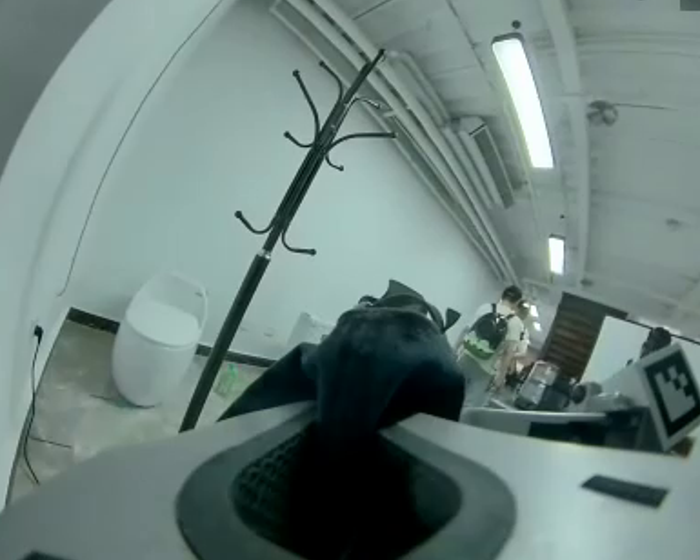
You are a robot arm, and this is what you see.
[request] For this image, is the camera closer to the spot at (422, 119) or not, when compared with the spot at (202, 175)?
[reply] No.
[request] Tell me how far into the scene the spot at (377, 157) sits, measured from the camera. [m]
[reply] 2.51
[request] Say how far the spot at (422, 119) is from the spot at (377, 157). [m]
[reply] 0.58
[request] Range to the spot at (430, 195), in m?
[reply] 3.19
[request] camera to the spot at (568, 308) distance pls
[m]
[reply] 4.79
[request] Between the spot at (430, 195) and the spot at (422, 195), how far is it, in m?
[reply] 0.15
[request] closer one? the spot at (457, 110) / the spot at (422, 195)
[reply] spot at (457, 110)
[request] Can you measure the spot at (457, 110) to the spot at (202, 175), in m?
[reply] 2.27
